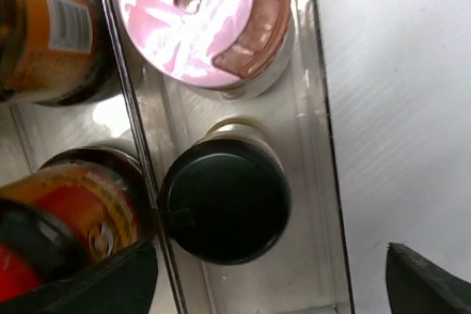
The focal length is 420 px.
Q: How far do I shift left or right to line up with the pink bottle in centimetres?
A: 1.6 cm to the left
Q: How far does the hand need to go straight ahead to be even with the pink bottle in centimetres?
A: ~2.9 cm
